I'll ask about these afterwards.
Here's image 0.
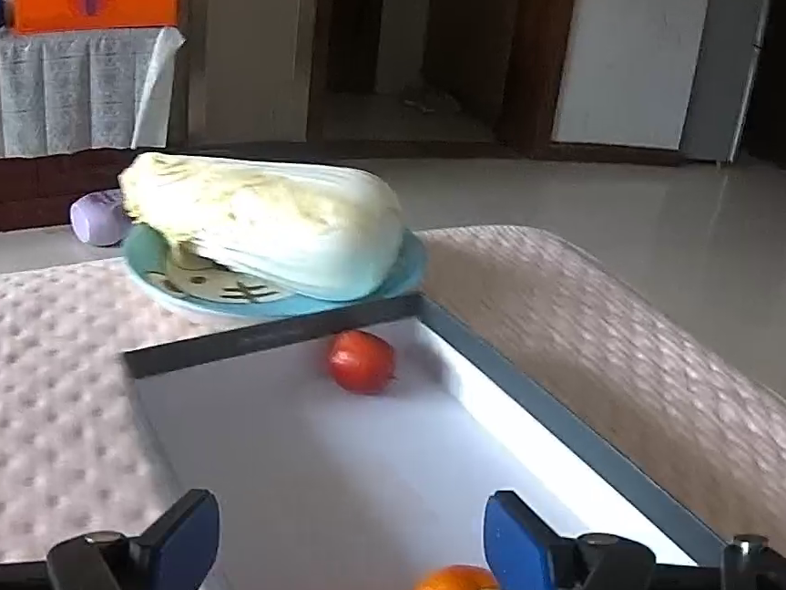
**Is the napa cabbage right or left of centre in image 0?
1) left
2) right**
1

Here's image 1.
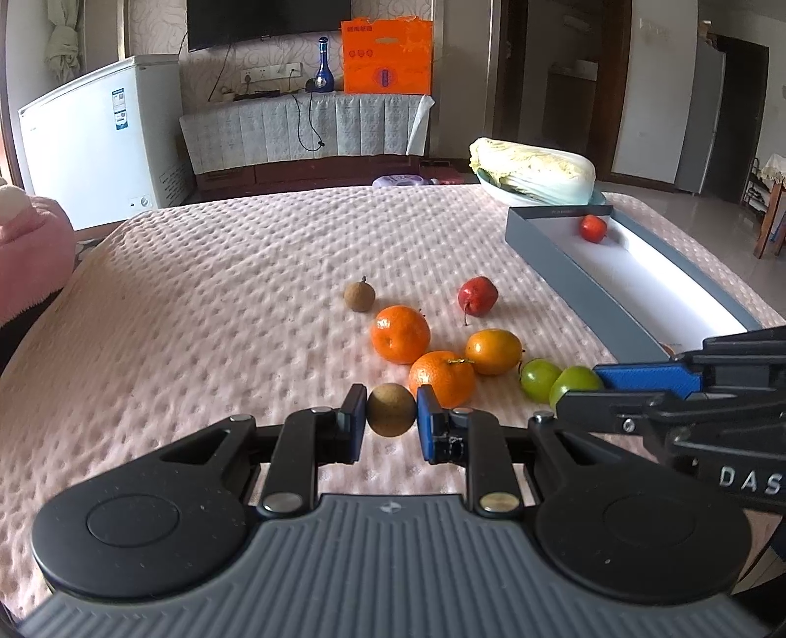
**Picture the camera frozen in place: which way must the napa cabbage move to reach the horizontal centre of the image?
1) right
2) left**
2

